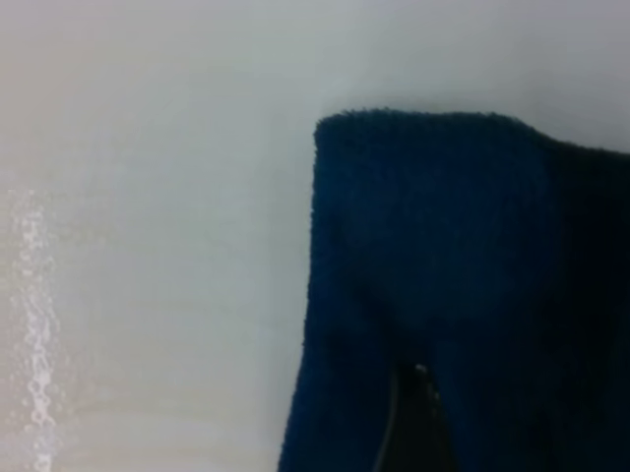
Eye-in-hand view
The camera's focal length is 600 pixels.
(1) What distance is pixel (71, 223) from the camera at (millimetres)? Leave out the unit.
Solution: 162
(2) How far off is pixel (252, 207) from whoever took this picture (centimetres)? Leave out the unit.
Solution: 15.6
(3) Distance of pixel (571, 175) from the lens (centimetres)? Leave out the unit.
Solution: 13.8
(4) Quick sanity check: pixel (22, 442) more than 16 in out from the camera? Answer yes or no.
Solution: no
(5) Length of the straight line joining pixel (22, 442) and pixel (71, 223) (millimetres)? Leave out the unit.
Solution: 61
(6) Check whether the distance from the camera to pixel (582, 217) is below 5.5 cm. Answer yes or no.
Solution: no
